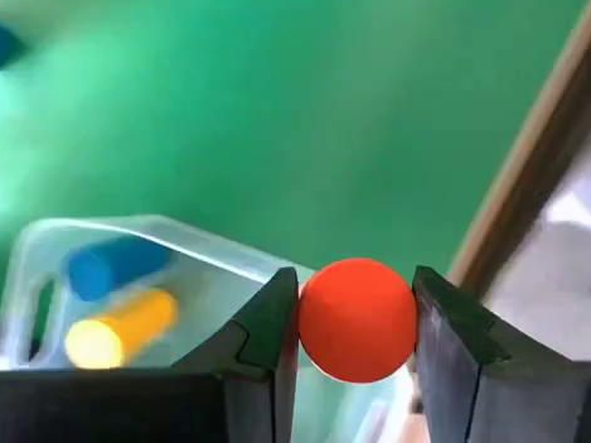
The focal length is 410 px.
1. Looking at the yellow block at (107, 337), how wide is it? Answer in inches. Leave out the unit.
1.0
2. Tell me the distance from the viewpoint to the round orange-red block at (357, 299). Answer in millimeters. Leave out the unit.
92
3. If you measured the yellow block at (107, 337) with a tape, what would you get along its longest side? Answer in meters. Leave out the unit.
0.068
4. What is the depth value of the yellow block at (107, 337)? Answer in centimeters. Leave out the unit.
20.8
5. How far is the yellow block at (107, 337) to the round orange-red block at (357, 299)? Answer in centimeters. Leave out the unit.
16.9
